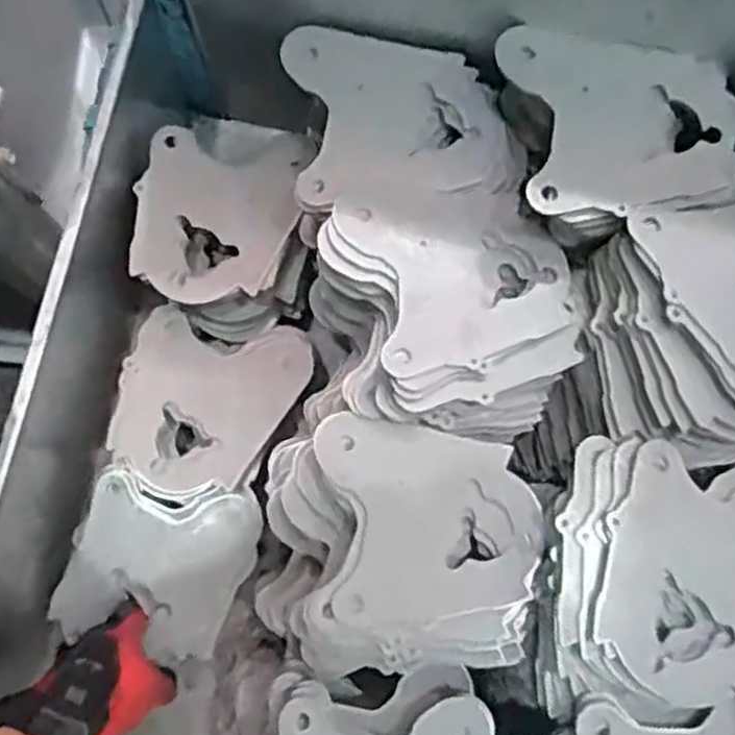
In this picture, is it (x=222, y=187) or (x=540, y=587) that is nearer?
(x=540, y=587)

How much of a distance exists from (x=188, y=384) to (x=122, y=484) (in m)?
0.095

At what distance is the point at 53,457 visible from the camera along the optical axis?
650 mm

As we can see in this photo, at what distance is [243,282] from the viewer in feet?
1.931

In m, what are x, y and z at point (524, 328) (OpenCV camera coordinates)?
(0.103, -0.026, 0.528)

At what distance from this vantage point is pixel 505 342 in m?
0.523

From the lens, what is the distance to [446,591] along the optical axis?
0.517 meters

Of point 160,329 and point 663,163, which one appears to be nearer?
point 663,163

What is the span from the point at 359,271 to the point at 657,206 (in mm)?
195

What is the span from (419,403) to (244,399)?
7.17 inches

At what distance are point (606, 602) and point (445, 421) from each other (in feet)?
0.476

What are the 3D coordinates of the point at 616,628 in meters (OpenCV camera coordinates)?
(0.149, 0.156, 0.495)

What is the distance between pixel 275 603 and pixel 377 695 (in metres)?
0.094

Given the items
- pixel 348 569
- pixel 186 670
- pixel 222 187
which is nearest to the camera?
pixel 348 569

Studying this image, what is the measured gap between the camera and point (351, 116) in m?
0.545

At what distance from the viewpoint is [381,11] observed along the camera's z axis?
0.554 metres

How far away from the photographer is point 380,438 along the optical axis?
0.530m

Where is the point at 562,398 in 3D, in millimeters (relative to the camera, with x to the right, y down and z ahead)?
(141, 22, 584)

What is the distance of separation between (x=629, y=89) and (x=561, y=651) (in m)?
0.362

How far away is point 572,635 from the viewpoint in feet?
1.612

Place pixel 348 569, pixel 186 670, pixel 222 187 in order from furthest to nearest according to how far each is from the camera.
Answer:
pixel 186 670 → pixel 222 187 → pixel 348 569

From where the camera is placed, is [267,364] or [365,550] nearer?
[365,550]

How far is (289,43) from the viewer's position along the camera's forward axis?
1.832 ft
